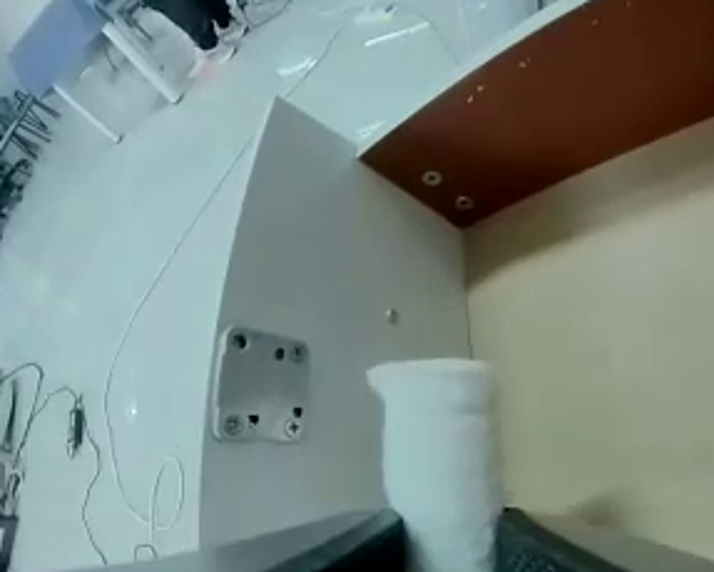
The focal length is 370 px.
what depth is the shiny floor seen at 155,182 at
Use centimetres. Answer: About 151.8 cm.
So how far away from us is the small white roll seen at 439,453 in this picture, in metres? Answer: The depth is 0.091 m.
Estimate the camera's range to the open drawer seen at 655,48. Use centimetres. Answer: Maybe 12.0 cm.
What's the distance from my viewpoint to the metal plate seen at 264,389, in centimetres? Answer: Roughly 14.4 cm.
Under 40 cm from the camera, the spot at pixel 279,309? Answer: Yes.
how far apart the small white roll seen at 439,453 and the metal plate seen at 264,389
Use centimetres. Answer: Straight line: 7.8 cm.
